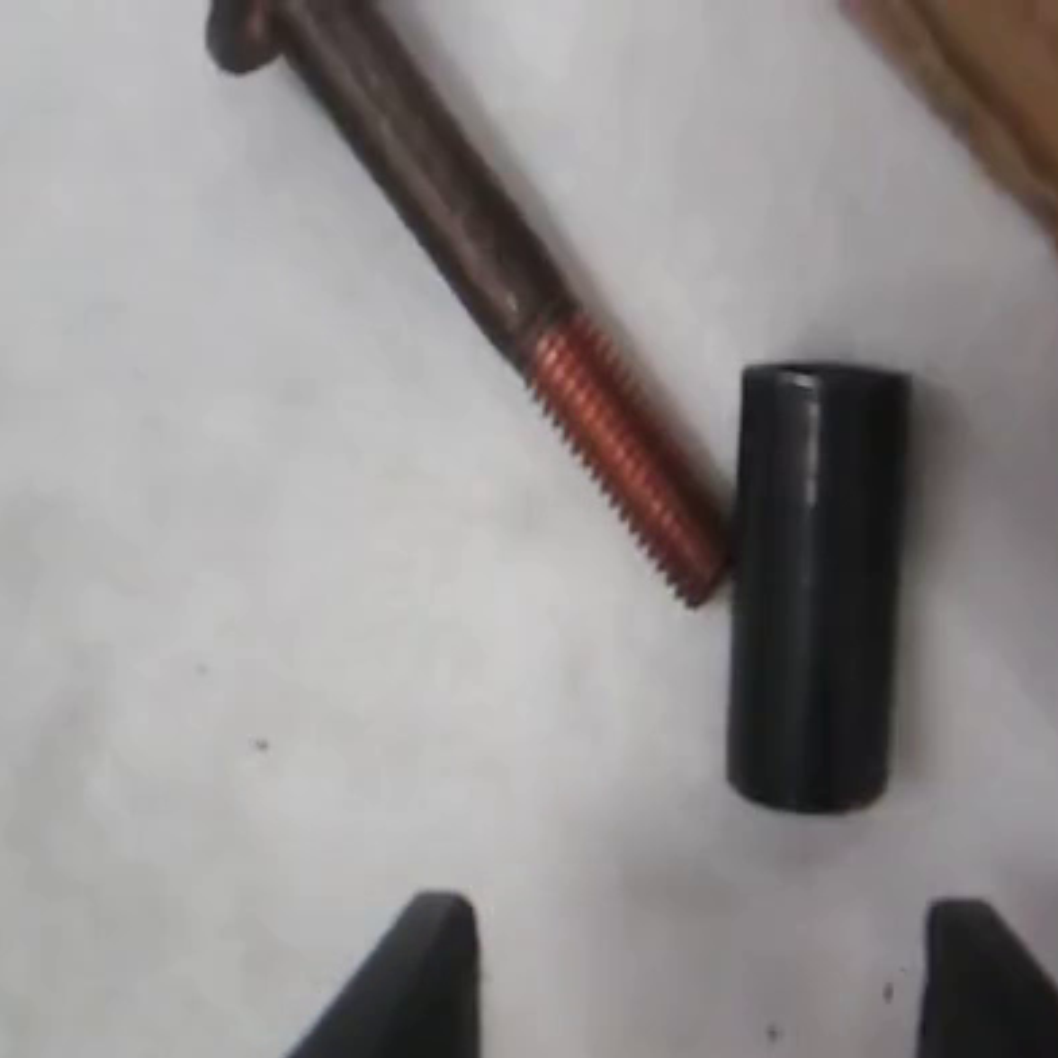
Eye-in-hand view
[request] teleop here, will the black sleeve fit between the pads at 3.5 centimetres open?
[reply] yes
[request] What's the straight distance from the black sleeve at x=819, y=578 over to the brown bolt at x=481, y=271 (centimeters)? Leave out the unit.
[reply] 4.6
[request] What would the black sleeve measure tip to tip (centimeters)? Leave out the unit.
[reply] 4.2
